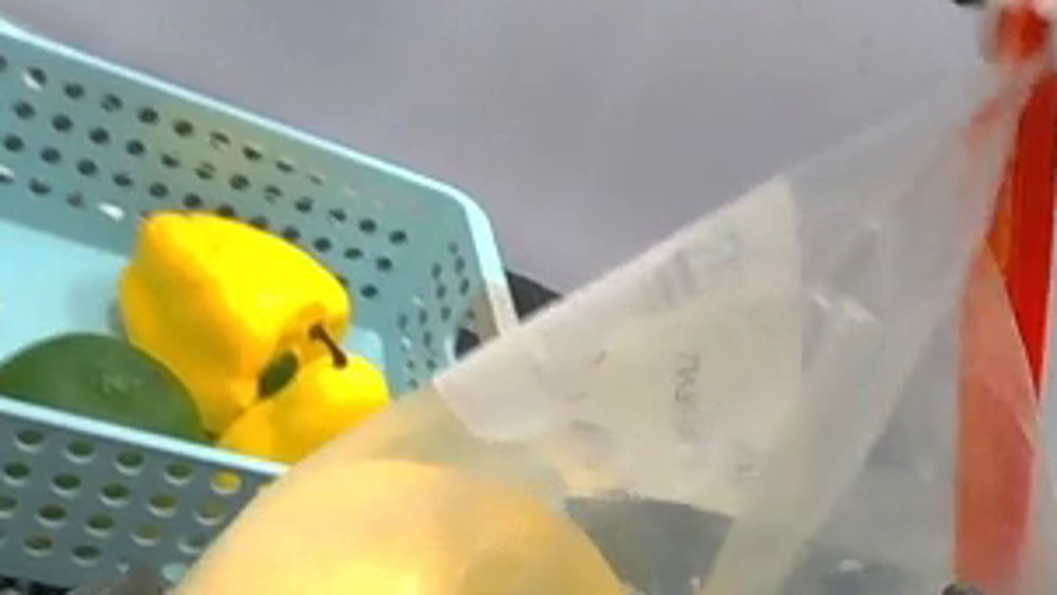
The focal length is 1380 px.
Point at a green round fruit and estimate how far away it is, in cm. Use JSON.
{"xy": [99, 379], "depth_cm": 44.4}
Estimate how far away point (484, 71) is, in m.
0.746
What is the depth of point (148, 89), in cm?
54.4
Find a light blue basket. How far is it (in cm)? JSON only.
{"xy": [12, 155], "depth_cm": 54.7}
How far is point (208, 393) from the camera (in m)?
0.507
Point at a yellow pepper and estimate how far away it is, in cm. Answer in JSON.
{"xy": [215, 295], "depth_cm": 50.4}
